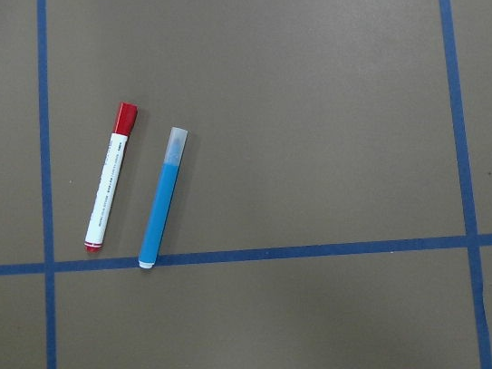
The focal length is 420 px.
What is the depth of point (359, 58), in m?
0.392
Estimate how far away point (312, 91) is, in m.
0.394
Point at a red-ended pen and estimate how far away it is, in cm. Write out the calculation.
Pixel: (127, 111)
Edges: (90, 251), (129, 103)
Size in the image = √((129 − 90)² + (251 − 103)²) = 153 px
True size ≈ 14.4 cm
Depth = focal length × true size / size in the image = 420 × 14.4 / 153 = 39.5 cm
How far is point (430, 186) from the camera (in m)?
0.373
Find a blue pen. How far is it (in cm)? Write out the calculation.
Pixel: (155, 228)
Edges: (145, 267), (180, 128)
Size in the image = √((180 − 145)² + (267 − 128)²) = 143 px
True size ≈ 13.2 cm
Depth = focal length × true size / size in the image = 420 × 13.2 / 143 = 38.8 cm
